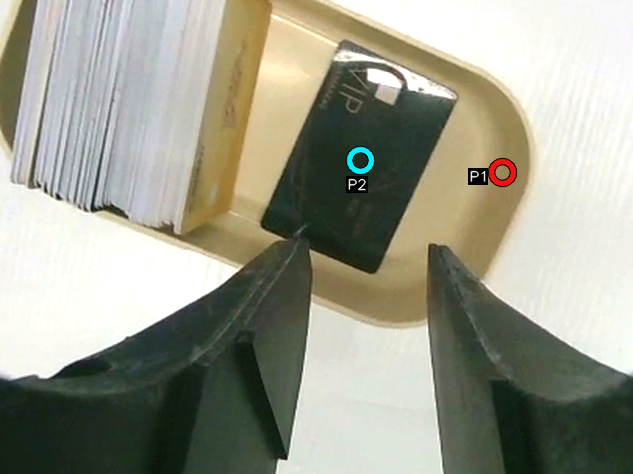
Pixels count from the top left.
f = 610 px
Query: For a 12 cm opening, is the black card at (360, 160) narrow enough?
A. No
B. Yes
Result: B.
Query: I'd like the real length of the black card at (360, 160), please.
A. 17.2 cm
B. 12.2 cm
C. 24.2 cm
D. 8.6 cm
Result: D.
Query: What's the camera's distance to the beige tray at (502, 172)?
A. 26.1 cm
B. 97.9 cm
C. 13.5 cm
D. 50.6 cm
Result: A.
